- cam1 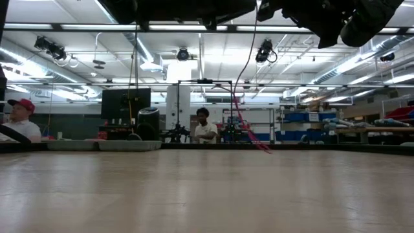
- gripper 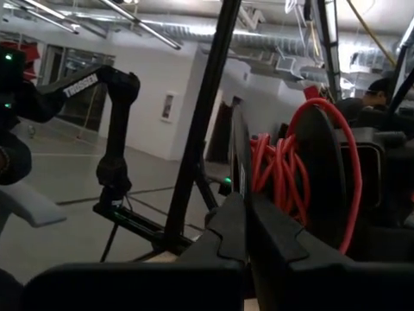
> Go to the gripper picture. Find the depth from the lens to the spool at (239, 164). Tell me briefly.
Roughly 4.6 inches from the viewpoint.
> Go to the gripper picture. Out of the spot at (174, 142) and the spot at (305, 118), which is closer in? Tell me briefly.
the spot at (305, 118)
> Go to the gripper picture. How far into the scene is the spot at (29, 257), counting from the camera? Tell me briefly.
Looks like 72.9 inches.
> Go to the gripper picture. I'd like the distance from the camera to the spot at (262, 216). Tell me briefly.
3.2 inches or so.
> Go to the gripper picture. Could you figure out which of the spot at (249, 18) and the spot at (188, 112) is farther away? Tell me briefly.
The spot at (188, 112) lies farther out.
